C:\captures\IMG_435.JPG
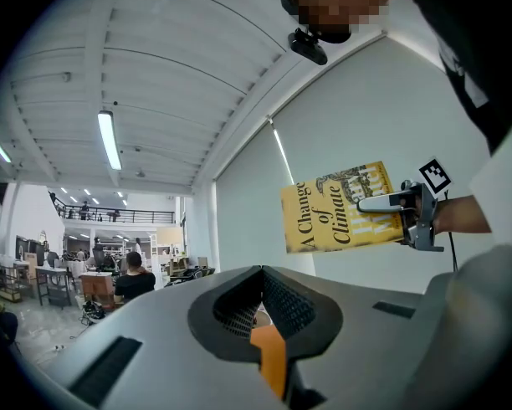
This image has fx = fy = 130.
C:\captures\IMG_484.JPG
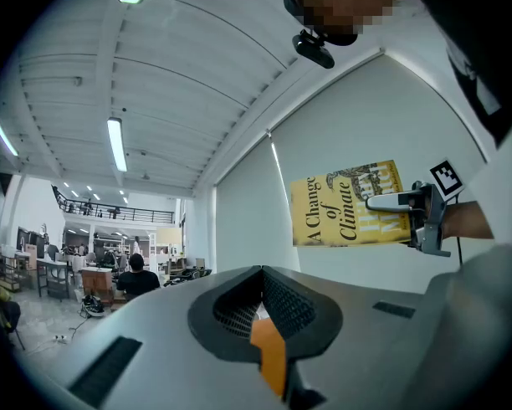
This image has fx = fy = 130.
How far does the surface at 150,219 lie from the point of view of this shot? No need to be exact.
150 inches
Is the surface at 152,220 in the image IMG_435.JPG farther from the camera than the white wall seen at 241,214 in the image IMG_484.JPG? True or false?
true
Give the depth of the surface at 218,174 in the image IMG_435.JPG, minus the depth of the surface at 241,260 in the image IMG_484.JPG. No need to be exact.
24 inches
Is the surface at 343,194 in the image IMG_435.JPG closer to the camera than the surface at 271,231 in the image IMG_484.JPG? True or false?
true
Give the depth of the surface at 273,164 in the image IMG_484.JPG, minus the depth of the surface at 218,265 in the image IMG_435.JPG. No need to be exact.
-26 inches
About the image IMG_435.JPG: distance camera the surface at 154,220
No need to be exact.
157 inches
